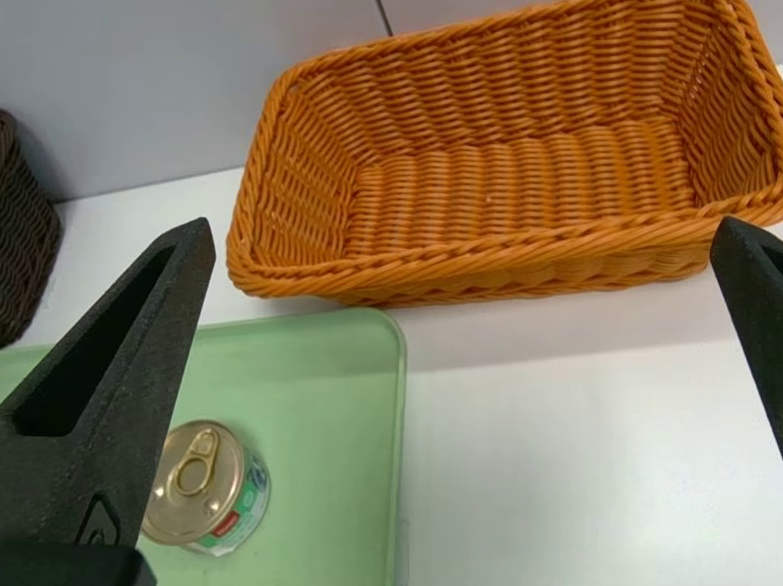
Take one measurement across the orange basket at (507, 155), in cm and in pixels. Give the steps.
True size ≈ 18.4 cm
Opposite edges: (478, 20), (539, 295)
Size in pixels = √((539 − 478)² + (295 − 20)²) = 282 px
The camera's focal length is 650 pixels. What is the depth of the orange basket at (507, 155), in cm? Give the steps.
Distance from the camera = focal length × true size / size in pixels = 650 × 18.4 / 282 = 42.4 cm
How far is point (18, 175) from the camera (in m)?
0.504
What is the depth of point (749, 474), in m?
0.304
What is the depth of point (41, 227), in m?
0.537
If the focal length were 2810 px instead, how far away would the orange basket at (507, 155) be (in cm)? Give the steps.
Distance from the camera = focal length × true size / size in pixels = 2810 × 18.4 / 282 = 183.3 cm
